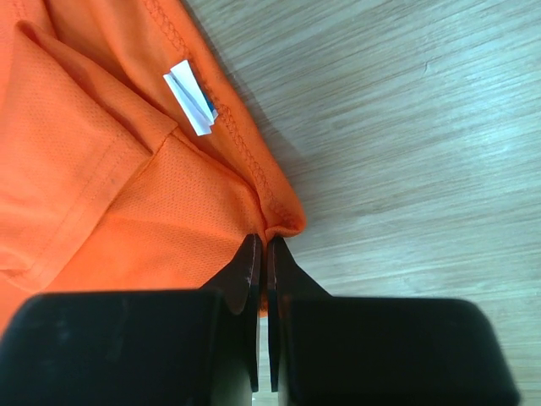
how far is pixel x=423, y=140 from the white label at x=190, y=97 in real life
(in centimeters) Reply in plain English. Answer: The white label at x=190, y=97 and pixel x=423, y=140 are 9.2 centimeters apart.
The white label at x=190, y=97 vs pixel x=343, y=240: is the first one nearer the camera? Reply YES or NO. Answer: YES
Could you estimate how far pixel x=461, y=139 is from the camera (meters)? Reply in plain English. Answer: The distance from the camera to pixel x=461, y=139 is 0.120 meters.
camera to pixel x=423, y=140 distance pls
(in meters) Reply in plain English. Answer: From the viewpoint of this photo, pixel x=423, y=140 is 0.123 meters away.
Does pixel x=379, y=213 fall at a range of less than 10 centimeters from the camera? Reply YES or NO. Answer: NO
